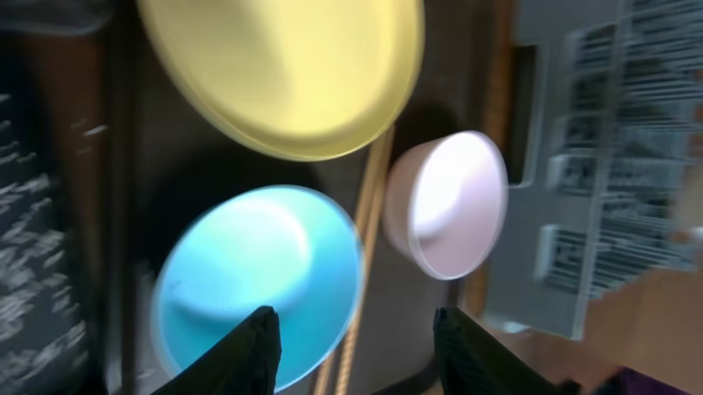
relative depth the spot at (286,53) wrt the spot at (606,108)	-8.9 centimetres
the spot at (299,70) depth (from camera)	23.6 centimetres
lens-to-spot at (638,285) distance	80.2 centimetres
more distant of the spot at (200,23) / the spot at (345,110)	The spot at (345,110)
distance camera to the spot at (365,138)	25.2 centimetres
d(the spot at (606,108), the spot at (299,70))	27.7 centimetres
